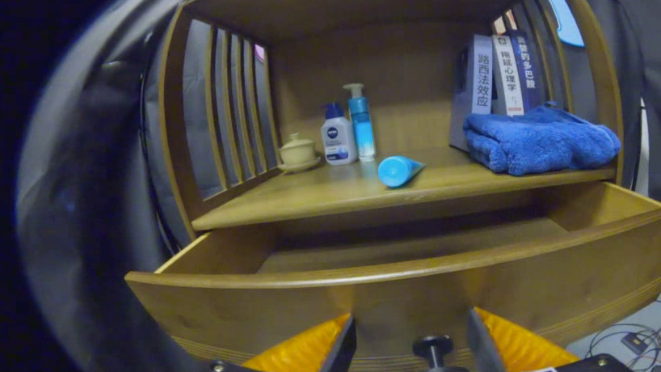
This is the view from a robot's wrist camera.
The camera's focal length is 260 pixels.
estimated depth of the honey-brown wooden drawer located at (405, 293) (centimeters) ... 12.5
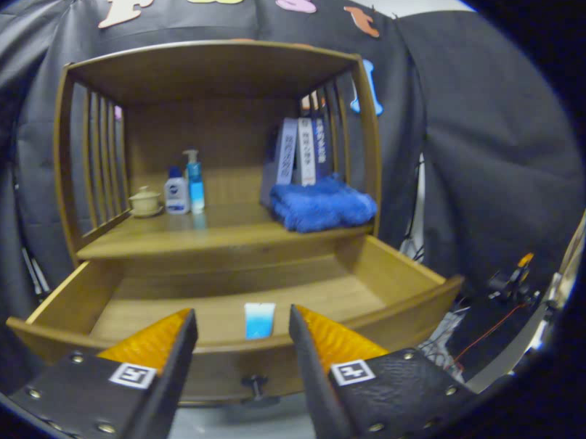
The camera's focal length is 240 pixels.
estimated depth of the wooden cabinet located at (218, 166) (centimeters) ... 65.3
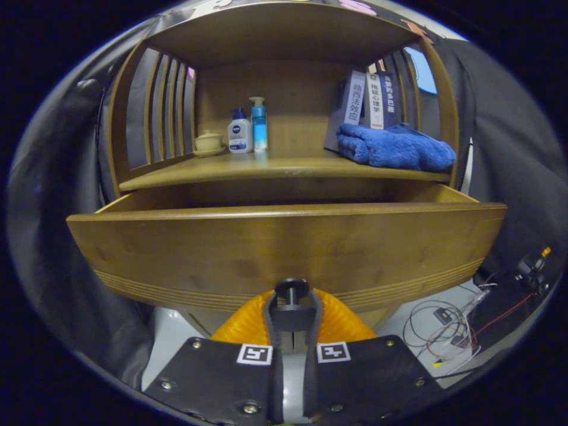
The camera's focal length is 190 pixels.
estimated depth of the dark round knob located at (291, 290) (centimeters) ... 12.8
